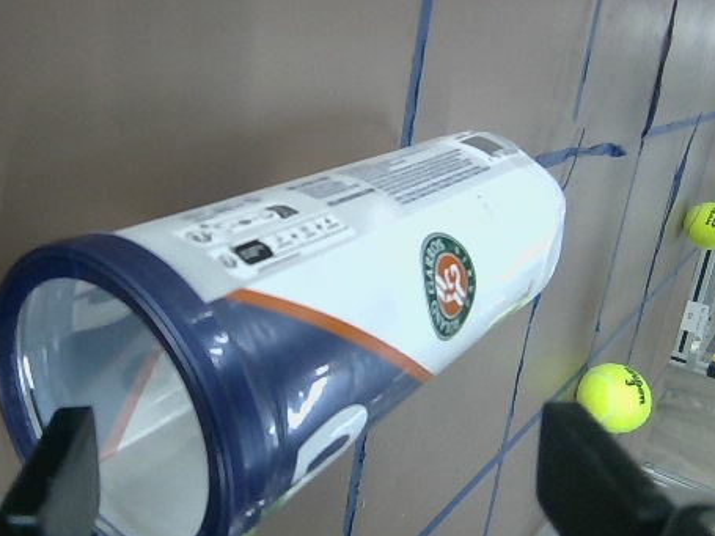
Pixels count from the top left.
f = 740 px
Is the can leftwards compared to the claw? (yes/no)
yes

As viewed from the wrist camera, by how much is the can above or below the gripper's line? Reply in plain English.
Shift 2.1cm up to line up.

